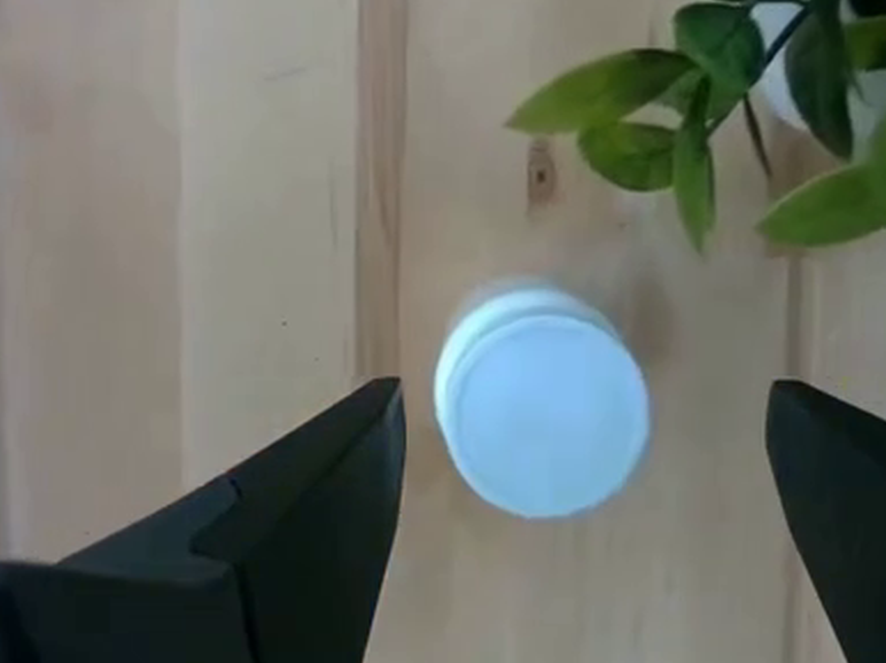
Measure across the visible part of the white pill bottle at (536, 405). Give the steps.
Physical span ~ 3.5 cm
Edges: (453, 461), (625, 346)
Span in the image = sqrt((625 - 453)**2 + (461 - 346)**2) = 207 px
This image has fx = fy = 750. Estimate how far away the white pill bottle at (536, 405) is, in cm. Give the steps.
Depth = focal length * physical span / span in the image = 750 * 3.5 / 207 = 12.7 cm
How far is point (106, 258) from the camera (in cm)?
18.6
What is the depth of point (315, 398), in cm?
19.2
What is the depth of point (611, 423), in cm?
12.5
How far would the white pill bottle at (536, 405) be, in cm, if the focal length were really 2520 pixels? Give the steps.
Depth = focal length * physical span / span in the image = 2520 * 3.5 / 207 = 42.6 cm
